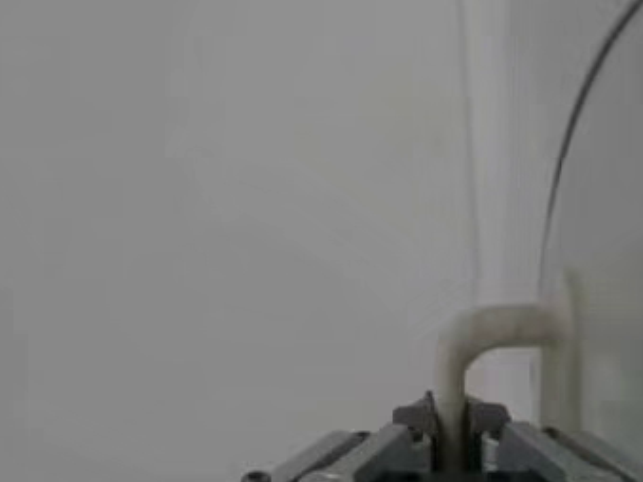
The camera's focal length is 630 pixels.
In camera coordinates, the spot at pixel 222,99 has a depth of 21.4 inches.
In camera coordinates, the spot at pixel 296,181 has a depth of 21.3 inches.
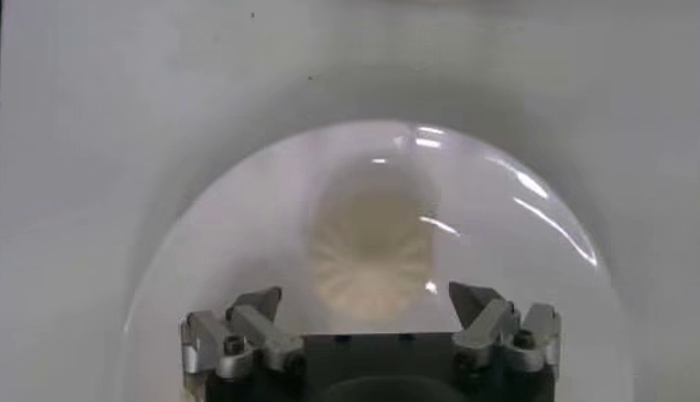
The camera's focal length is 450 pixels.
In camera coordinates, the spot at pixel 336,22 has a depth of 12.1 inches.
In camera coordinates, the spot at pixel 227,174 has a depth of 10.6 inches.
